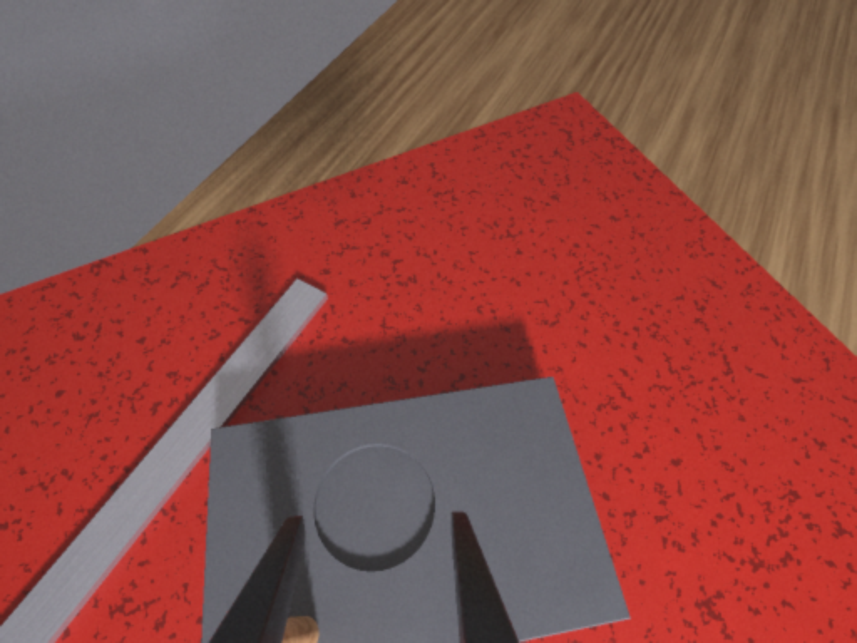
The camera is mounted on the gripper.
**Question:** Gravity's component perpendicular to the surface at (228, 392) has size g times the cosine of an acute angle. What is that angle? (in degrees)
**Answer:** 0

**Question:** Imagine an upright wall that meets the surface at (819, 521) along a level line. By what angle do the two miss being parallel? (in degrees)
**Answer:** 90

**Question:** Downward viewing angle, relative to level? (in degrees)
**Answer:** 60

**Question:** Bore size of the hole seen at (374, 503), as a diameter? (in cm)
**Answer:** 5

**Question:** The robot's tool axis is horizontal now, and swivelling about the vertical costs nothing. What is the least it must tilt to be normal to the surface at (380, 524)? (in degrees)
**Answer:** 90

